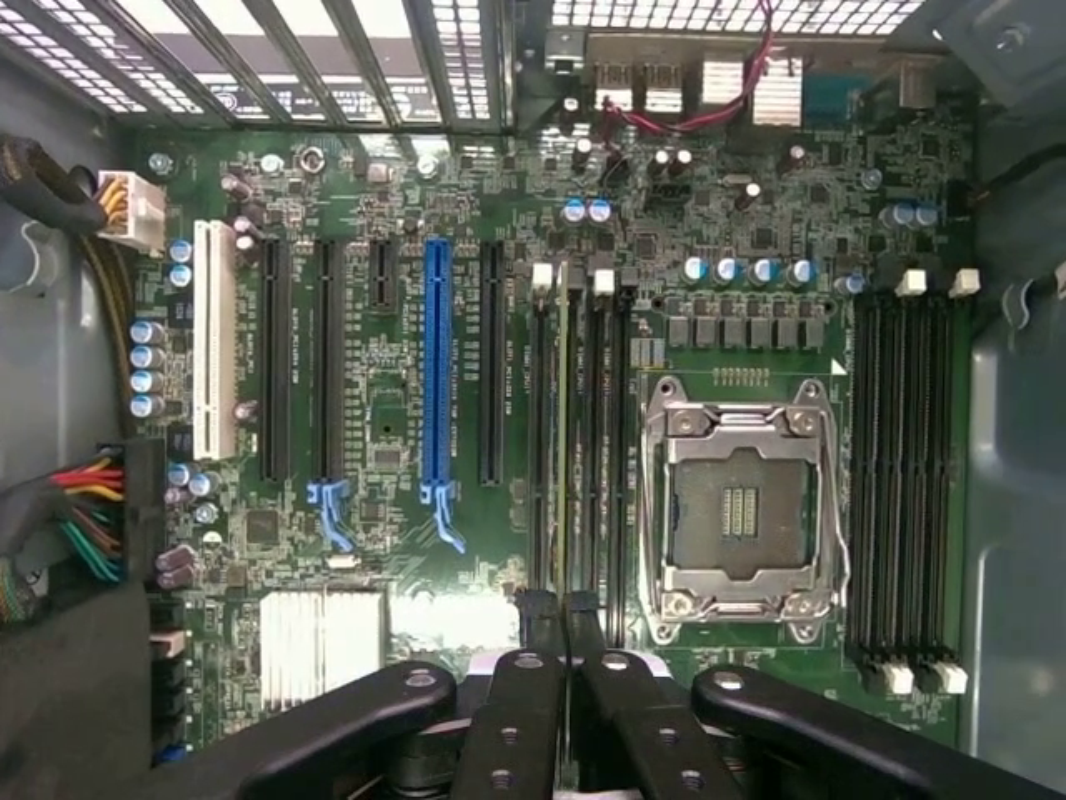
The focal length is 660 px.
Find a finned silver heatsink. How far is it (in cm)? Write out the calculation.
Position in the image: (320, 637)
Opposite edges: (260, 651), (383, 651)
Span in pixels = 383 - 260 = 123 px
Physical span ≈ 4.5 cm
Distance = focal length × physical span / span in pixels = 660 × 4.5 / 123 = 24.1 cm
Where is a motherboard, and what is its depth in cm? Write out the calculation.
Position in the image: (457, 375)
Opposite edges: (142, 429), (965, 424)
Span in pixels = √((965 - 142)² + (429 - 424)²) = 823 px
Physical span ≈ 32.0 cm
Distance = focal length × physical span / span in pixels = 660 × 32.0 / 823 = 25.7 cm
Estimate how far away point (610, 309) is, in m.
0.248
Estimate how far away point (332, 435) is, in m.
0.246
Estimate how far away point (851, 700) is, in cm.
25.8
